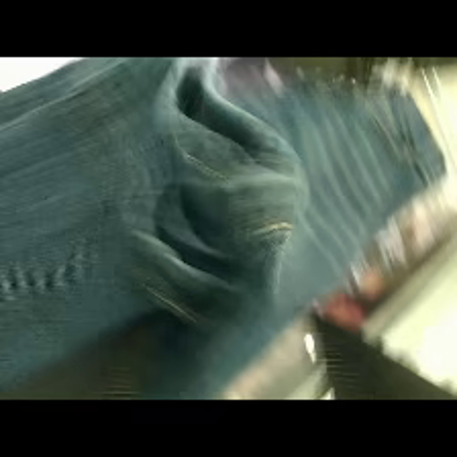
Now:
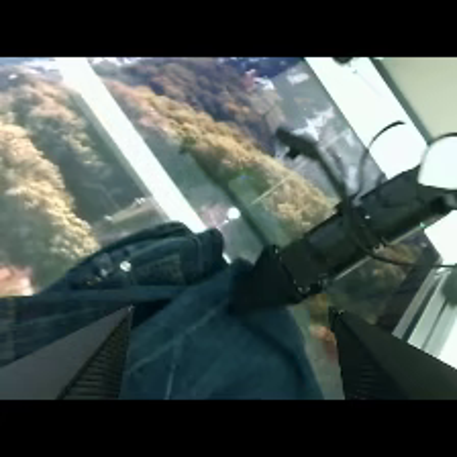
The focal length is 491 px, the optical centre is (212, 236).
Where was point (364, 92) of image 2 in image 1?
out of view
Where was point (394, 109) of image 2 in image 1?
out of view
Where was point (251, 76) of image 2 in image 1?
out of view
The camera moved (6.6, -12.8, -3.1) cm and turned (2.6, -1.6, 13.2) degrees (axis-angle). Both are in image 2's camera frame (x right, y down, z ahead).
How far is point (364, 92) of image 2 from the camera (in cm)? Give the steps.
Match in image 1: out of view, so can't triangulate
Depth by eye ≈ 89.4 cm
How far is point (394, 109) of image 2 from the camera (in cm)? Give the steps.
Match in image 1: out of view, so can't triangulate
Depth by eye ≈ 92.1 cm
